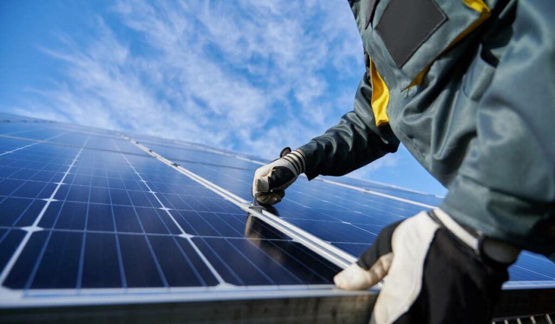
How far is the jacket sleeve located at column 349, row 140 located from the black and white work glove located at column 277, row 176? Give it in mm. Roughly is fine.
186mm

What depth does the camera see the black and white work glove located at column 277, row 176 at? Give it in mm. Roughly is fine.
791mm

